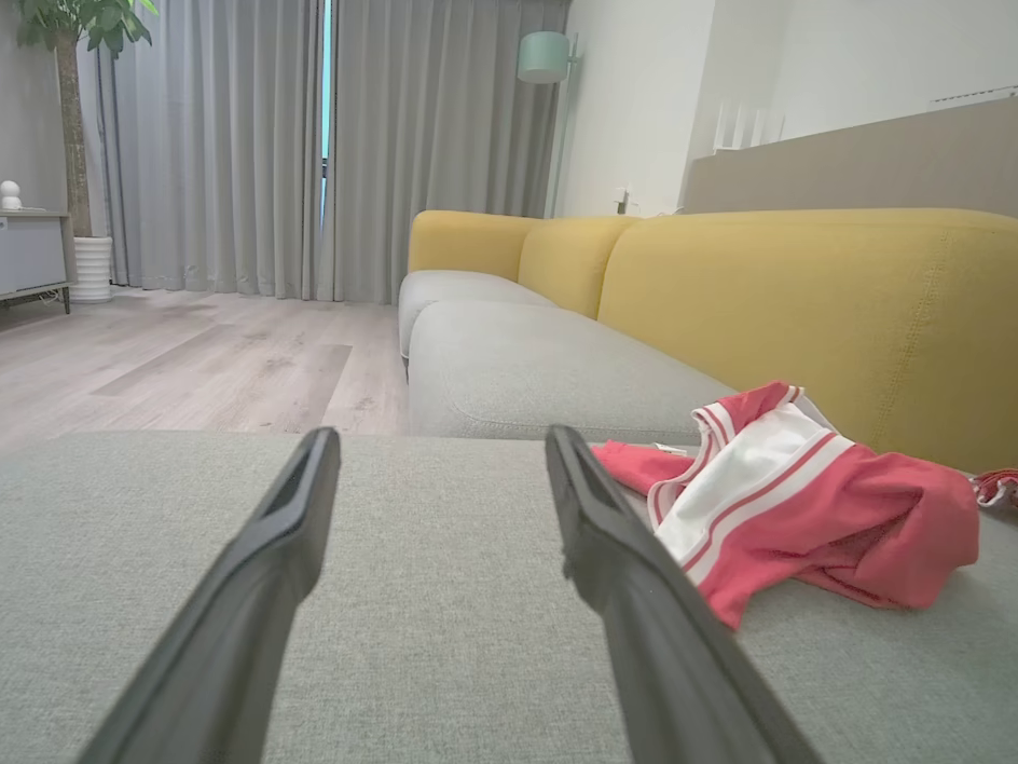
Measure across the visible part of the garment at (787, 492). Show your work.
Actual size ≈ 12.4 cm
Opposite edges: (776, 382), (797, 577)
Size in pixels = √((797 − 776)² + (577 − 382)²) = 196 px
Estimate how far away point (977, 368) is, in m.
0.673
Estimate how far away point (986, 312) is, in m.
0.652
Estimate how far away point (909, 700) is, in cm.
24.4
